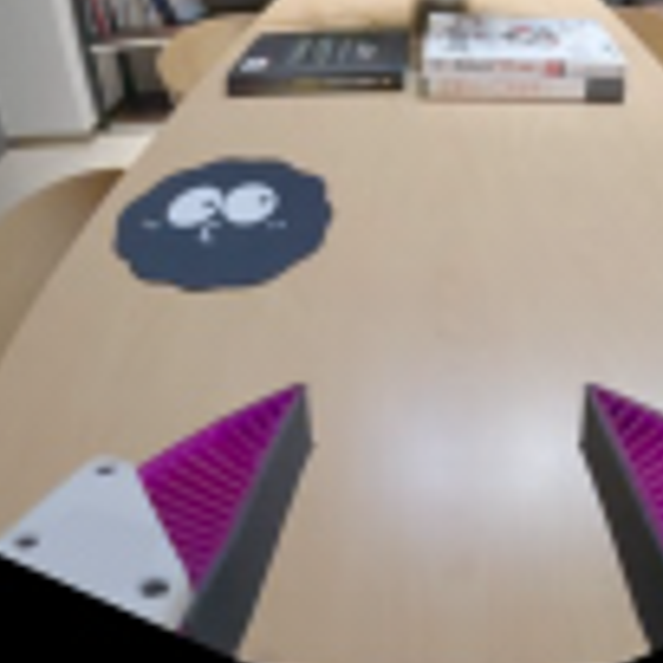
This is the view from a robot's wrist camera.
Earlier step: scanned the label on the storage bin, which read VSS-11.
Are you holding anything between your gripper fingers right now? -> No, there is nothing between my gripper fingers.
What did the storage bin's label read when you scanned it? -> VSS-11.
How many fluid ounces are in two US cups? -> Two US cups hold 16 US fluid ounces.
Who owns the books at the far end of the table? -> Can't tell from the photo.
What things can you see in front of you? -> I can see a wooden table, a dark flat piece with a cartoon face, some books, chairs, a shelf in the background and my gripper fingers.
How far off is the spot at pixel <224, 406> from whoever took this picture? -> About 15.1 inches.
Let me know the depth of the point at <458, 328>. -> About 15.9 inches.
